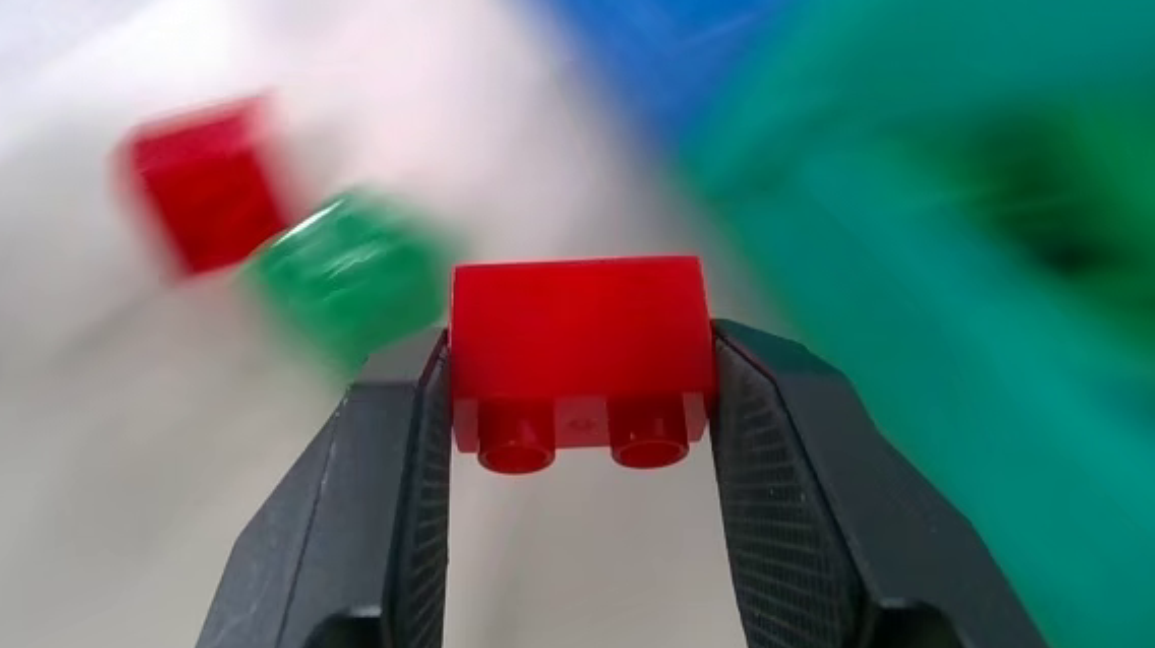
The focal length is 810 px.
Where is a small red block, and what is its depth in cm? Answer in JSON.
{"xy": [578, 354], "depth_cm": 9.4}
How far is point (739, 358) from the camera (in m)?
0.09
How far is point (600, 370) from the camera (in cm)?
9.3
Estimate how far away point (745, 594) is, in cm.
8.3
